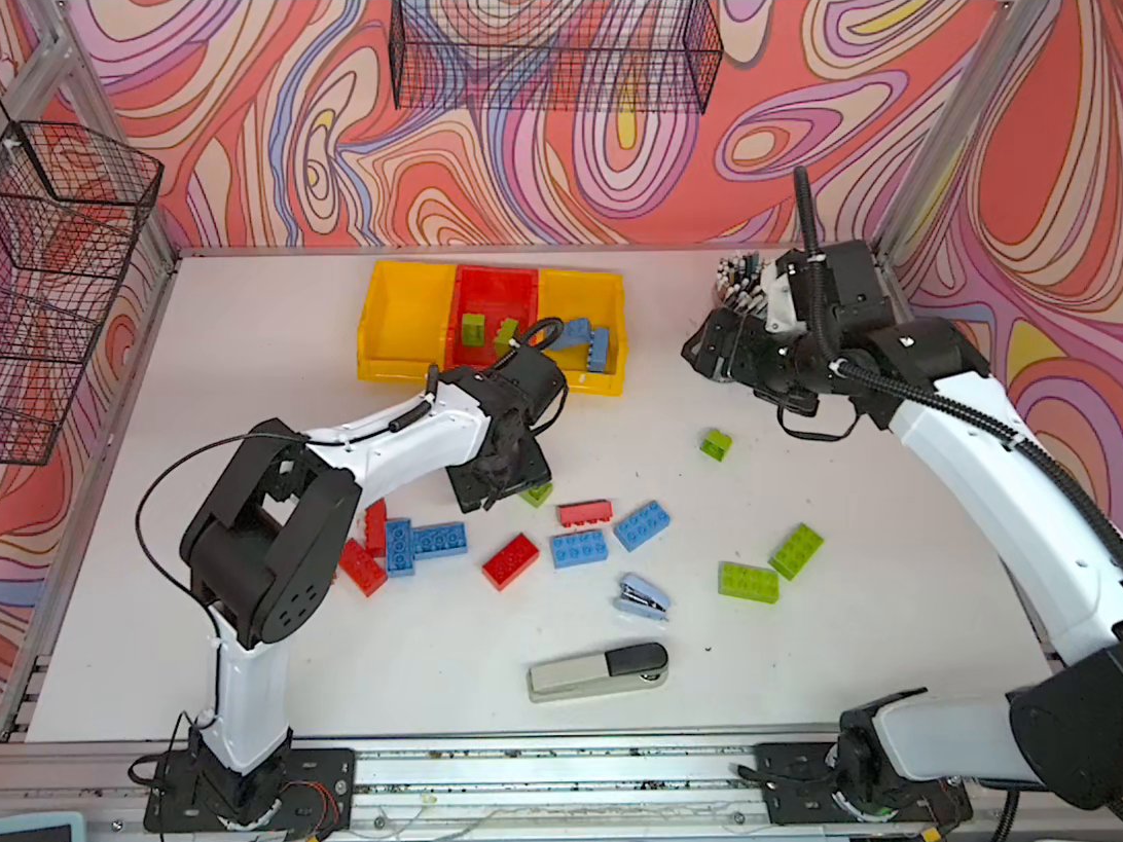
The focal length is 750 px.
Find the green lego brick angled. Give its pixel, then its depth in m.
(801, 546), 0.896 m
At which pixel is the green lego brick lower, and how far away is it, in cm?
(756, 585), 86.8 cm
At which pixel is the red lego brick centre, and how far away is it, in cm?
(516, 556), 89.4 cm
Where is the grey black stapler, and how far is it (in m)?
(642, 664), 0.780 m
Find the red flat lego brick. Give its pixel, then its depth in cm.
(578, 513), 94.1 cm
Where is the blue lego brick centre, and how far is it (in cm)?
(580, 547), 89.9 cm
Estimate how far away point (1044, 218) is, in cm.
92.4
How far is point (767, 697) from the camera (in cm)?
81.3
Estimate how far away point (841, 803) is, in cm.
73.1
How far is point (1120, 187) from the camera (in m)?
0.808
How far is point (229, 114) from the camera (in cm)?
109.2
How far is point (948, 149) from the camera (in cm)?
112.0
